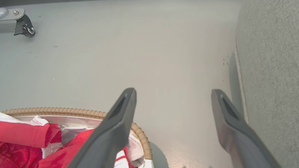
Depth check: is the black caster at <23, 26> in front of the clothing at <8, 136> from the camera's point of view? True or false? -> False
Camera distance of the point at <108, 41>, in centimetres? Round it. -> 68 cm
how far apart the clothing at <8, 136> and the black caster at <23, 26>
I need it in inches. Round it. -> 23 in
